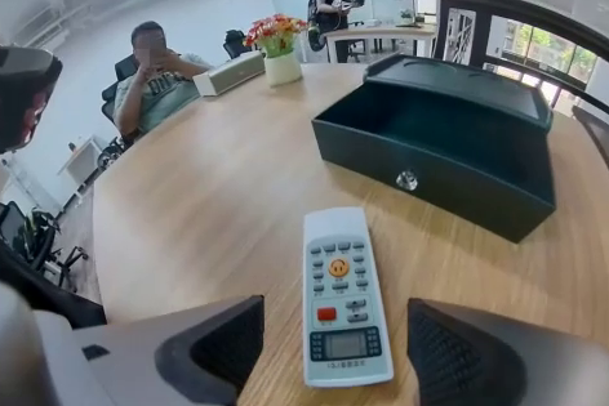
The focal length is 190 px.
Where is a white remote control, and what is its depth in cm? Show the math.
Location: (341, 298)
Edges: (303, 297), (381, 296)
Size in pixels = sqrt((381 - 303)^2 + (297 - 296)^2) = 78 px
True size: about 5.4 cm
Distance from the camera = focal length * true size / size in pixels = 190 * 5.4 / 78 = 13.2 cm
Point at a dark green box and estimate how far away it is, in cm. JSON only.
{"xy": [441, 146], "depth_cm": 23.2}
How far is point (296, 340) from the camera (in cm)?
12.4
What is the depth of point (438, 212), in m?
0.17
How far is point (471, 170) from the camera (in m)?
0.13
